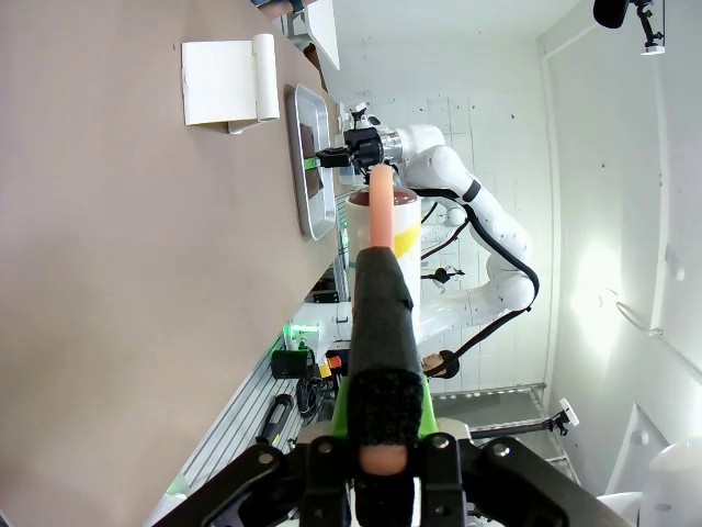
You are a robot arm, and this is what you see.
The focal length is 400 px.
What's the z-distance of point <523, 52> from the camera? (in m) Estimated at 3.133 m.
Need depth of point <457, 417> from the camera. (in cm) Somewhere near 387.5 cm.
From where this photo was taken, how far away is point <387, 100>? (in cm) About 355.3 cm.
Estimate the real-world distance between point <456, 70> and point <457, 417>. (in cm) Estimated: 345.2 cm.
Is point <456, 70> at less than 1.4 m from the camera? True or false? False.
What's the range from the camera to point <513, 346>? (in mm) The camera is 3935 mm from point <513, 346>.
